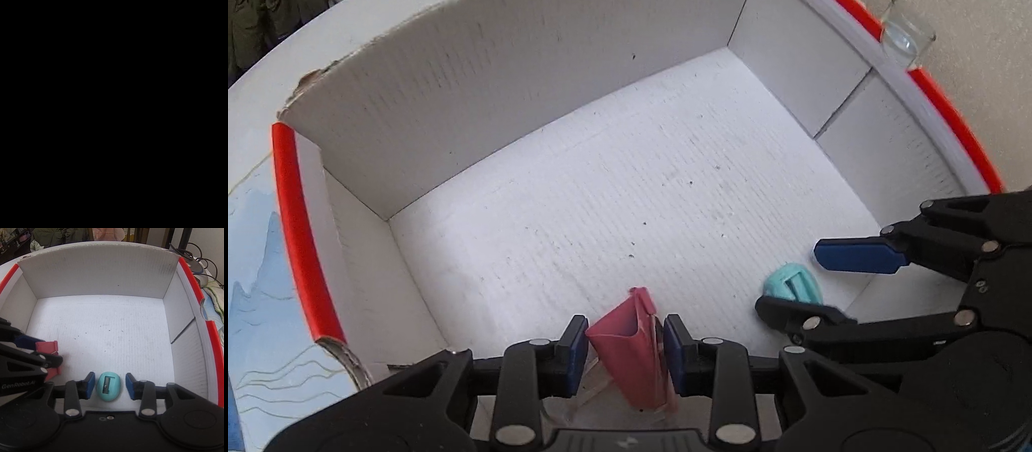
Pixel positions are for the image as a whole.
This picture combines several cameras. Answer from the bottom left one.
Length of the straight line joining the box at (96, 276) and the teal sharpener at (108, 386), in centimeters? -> 18.0 cm
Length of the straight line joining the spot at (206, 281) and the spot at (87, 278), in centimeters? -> 33.8 cm
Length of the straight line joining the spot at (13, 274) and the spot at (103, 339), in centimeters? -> 20.5 cm
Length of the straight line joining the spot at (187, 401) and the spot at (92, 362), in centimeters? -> 15.6 cm
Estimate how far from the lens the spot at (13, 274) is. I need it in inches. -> 6.0 in
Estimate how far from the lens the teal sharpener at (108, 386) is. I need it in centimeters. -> 16.5 cm
